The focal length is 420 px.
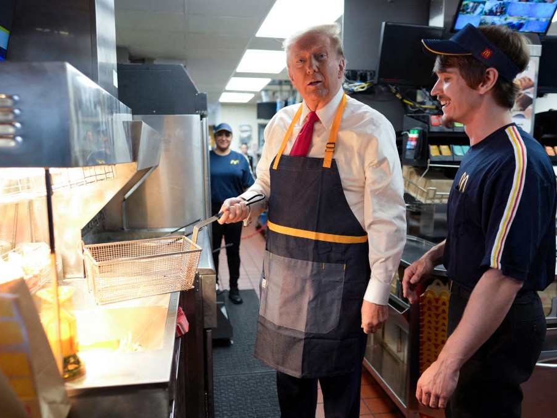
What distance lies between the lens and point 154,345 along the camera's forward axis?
141 cm

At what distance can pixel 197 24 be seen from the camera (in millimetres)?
4999

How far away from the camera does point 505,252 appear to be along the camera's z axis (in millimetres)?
1153

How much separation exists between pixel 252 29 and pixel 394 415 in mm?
4456

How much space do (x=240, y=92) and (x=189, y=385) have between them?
32.4 ft

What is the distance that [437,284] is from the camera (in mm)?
2165

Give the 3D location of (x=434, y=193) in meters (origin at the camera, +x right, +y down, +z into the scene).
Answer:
(1.00, -0.10, 2.69)

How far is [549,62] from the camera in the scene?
3165 mm

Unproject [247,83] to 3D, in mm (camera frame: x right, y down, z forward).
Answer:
(-693, -2847, 9577)

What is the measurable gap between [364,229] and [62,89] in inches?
46.6

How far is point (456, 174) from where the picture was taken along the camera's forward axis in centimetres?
152

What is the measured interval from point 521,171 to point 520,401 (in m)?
0.80

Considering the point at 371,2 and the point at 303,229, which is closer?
the point at 303,229

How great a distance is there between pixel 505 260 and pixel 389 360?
5.45 ft

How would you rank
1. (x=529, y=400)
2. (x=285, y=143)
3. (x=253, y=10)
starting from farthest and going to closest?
(x=253, y=10)
(x=529, y=400)
(x=285, y=143)

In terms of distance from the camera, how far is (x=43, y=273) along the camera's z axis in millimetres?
1356

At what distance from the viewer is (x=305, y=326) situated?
5.30 feet

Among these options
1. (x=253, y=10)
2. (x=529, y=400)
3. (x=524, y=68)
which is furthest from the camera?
(x=253, y=10)

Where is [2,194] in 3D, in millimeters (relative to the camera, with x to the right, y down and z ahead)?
(-846, -44, 1309)

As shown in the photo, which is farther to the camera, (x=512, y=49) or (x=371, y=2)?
(x=371, y=2)

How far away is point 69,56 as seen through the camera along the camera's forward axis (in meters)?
1.37

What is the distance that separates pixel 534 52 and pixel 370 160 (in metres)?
2.07

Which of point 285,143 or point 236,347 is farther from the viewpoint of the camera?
point 236,347
